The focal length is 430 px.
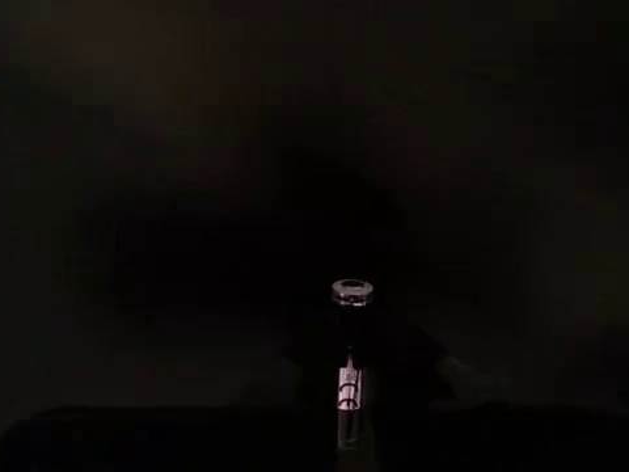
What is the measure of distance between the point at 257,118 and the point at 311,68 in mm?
17

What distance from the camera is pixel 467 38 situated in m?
0.097

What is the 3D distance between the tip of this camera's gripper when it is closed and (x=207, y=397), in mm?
44

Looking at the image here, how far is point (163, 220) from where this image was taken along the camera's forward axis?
0.336ft

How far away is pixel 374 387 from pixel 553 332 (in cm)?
6.1

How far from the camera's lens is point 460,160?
0.102 metres

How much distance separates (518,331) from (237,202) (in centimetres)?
8.0

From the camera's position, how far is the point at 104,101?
97mm

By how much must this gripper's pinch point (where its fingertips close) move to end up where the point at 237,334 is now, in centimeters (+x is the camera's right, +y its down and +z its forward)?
(-2.8, 0.6, 0.0)

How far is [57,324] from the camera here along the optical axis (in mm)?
107

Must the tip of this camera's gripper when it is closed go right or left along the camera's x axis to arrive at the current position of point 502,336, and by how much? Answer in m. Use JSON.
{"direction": "right", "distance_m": 0.041}

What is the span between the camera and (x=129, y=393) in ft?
0.368

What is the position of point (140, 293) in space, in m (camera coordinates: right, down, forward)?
(-0.044, 0.014, 0.106)

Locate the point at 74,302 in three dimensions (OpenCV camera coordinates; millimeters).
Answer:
(-61, 17, 106)

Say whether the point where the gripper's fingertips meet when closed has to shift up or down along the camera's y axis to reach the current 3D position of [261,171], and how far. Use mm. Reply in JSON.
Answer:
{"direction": "up", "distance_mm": 34}

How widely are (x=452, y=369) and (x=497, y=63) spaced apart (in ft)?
0.231

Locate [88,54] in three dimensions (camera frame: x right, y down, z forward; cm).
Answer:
(-5.1, -4.1, 9.4)

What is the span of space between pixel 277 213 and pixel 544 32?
0.240 ft

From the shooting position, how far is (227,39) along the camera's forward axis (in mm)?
95

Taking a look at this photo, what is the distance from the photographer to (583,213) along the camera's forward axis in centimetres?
10.6

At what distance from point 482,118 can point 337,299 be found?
55 millimetres

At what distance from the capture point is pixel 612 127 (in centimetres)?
10.1
